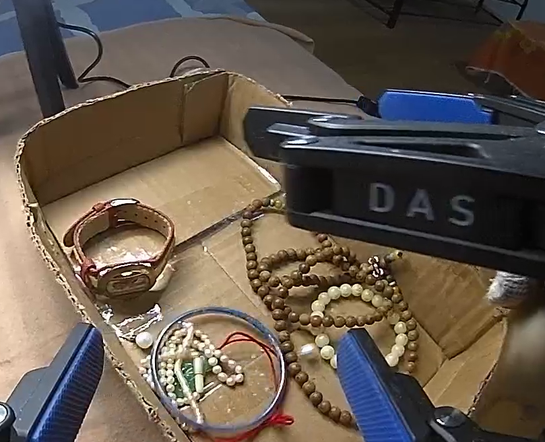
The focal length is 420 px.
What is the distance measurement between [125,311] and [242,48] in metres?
0.352

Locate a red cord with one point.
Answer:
(248, 338)

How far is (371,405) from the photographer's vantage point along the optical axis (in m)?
0.090

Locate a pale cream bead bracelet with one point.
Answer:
(357, 303)

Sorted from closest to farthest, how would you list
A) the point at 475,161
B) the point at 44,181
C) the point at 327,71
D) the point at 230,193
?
the point at 475,161 < the point at 44,181 < the point at 230,193 < the point at 327,71

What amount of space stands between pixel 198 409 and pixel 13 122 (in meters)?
0.280

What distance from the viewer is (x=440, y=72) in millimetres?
1421

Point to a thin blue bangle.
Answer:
[218,369]

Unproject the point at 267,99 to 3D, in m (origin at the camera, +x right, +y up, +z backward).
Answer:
(-0.002, 0.085, -0.283)

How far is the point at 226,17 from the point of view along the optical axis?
0.514m

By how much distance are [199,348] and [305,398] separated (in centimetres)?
6.3

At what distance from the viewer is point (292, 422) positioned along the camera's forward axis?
19.3 cm

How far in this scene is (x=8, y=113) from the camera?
303 mm

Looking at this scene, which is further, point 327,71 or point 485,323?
point 327,71

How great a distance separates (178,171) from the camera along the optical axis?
11.54 inches

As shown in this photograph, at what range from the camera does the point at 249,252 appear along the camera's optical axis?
0.259m

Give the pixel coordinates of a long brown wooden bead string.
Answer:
(285, 274)

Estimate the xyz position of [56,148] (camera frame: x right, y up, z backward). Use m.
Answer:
(-0.132, 0.046, -0.229)

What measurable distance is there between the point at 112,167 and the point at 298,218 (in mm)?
222

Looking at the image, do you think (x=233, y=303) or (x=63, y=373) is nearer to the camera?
(x=63, y=373)

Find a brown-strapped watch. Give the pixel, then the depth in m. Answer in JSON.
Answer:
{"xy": [123, 247], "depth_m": 0.238}

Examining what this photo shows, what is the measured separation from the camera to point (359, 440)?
0.196 meters
